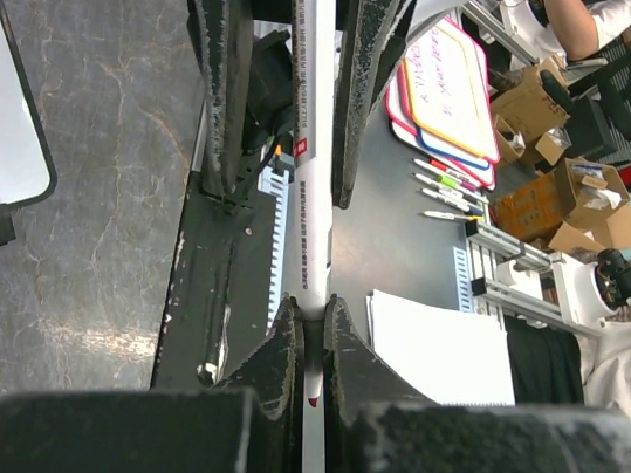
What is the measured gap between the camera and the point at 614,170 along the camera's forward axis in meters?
2.38

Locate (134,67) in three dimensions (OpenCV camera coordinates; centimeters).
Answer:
(-20.7, -19.3, 52.8)

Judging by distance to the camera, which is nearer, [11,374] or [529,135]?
[11,374]

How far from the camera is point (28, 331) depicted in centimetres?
37.6

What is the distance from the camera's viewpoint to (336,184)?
12.9 cm

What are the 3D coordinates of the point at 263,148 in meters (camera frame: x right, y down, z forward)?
(-0.066, -0.113, 0.589)

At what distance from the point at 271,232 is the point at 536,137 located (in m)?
2.74

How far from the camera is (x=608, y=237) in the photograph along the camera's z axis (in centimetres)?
270.2

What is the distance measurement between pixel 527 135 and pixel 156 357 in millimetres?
2887

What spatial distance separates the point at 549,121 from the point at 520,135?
176 mm

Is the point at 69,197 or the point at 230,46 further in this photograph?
the point at 69,197

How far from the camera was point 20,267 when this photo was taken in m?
0.39

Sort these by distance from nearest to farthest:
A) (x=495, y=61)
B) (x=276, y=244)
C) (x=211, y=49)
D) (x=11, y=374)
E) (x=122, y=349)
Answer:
1. (x=211, y=49)
2. (x=11, y=374)
3. (x=122, y=349)
4. (x=276, y=244)
5. (x=495, y=61)

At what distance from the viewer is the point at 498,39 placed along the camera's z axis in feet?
4.18

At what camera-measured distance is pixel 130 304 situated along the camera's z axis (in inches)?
17.06

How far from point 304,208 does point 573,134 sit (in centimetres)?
346.5

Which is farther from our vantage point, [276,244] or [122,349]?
[276,244]

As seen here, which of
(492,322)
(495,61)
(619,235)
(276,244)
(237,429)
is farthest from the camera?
(619,235)

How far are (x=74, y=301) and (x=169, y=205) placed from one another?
0.456 ft

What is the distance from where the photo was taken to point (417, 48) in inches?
35.08

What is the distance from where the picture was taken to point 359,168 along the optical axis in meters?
0.71

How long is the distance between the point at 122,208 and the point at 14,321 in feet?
0.46

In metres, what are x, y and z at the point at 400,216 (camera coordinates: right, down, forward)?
(0.136, -0.032, 0.732)
